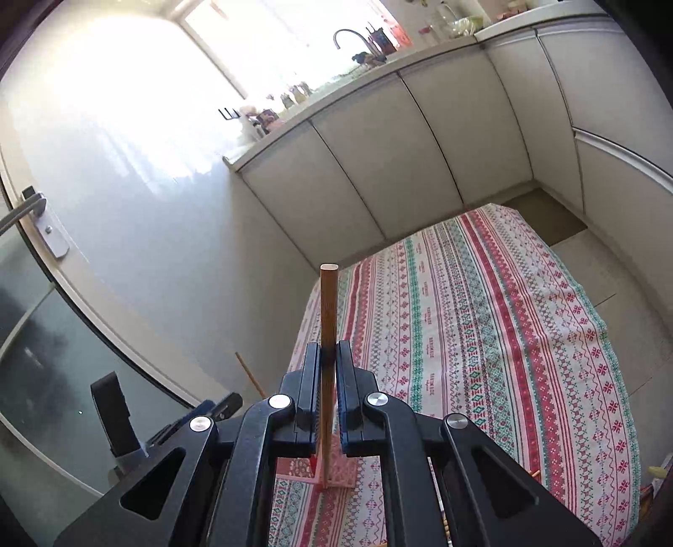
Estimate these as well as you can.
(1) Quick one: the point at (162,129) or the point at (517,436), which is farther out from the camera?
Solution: the point at (162,129)
